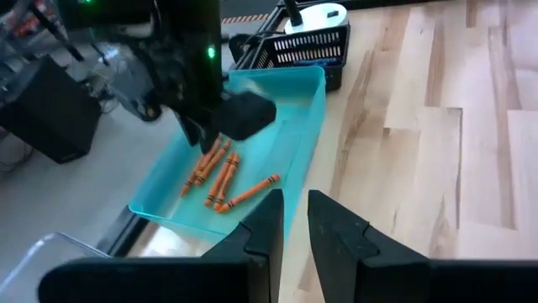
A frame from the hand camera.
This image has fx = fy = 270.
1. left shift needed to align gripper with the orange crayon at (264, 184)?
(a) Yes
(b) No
a
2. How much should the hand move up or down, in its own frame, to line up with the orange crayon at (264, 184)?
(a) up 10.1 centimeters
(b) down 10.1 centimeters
b
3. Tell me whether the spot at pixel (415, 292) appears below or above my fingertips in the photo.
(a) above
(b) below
b
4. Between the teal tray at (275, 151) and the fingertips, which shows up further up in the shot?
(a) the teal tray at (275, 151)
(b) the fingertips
a
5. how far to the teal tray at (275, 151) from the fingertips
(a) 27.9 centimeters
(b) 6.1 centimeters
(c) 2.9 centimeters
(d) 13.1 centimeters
a
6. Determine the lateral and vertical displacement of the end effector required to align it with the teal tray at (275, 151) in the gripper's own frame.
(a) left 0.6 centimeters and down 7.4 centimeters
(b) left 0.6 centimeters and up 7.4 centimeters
a
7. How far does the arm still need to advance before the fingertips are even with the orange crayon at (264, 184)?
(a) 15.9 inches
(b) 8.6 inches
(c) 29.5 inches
b
